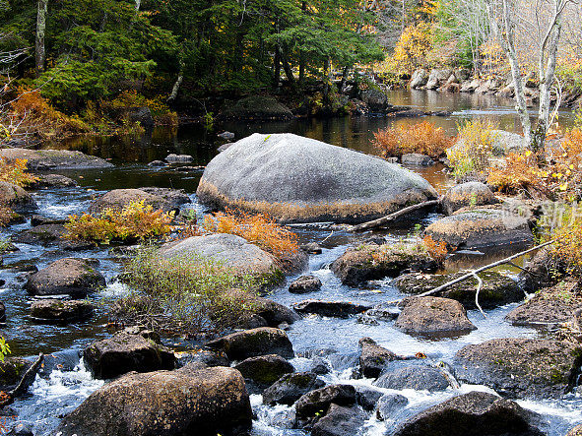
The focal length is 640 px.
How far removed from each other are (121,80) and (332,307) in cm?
2699

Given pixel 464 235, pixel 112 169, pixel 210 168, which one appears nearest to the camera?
pixel 464 235

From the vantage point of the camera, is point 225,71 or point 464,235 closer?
point 464,235

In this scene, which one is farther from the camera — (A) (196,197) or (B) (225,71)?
(B) (225,71)

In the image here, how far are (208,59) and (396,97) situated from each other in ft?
52.8

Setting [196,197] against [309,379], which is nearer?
[309,379]

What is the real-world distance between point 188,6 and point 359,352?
29.6 meters

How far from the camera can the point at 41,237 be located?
13.1 m

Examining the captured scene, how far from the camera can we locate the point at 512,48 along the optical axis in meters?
15.9

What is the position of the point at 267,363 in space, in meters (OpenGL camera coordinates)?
(-0.28, -1.72, -7.59)

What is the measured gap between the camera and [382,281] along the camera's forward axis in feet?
35.7

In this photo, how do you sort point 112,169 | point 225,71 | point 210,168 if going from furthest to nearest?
point 225,71, point 112,169, point 210,168

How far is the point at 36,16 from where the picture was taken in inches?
1076

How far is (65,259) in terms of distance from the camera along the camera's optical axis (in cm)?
1084

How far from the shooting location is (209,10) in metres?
32.7

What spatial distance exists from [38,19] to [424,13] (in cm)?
4049

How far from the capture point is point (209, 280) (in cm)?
894

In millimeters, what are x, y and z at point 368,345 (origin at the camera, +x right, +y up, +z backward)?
(995, -1634, -8120)

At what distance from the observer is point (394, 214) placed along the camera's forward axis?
1400 cm

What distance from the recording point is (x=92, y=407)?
6.22 metres

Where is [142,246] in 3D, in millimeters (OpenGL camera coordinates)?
(-2476, -476, -10821)

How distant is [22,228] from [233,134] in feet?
51.9

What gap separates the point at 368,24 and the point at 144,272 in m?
30.9
